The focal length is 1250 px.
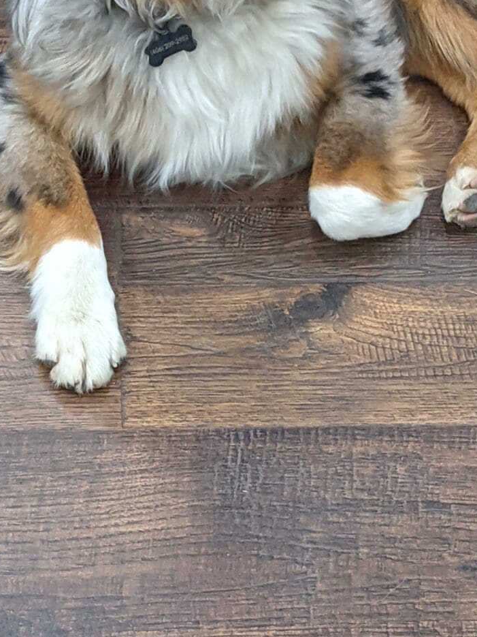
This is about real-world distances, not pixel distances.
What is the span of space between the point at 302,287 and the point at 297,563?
678mm

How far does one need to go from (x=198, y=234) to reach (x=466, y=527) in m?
0.94

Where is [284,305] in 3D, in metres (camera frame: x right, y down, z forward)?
(0.10, -0.03, 2.79)

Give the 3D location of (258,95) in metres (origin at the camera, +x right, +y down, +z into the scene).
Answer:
(0.05, -0.52, 2.91)

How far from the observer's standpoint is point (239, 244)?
2.91 meters

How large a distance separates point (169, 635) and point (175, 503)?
0.89 ft

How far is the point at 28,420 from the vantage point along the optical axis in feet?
8.53

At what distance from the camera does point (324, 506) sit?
2.47 m

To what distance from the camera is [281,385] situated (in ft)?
8.69

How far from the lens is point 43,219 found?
2.81 metres

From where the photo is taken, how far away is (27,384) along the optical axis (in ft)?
8.71

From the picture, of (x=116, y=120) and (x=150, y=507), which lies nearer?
(x=150, y=507)

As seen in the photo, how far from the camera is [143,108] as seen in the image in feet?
9.53

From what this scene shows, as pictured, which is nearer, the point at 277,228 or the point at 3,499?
the point at 3,499

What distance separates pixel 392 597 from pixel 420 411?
0.42 meters

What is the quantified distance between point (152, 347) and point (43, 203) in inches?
16.8

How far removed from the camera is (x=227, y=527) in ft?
8.03

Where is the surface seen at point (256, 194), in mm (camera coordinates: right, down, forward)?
(45, -302, 3023)

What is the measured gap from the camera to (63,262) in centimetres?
272

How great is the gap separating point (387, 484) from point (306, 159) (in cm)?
91
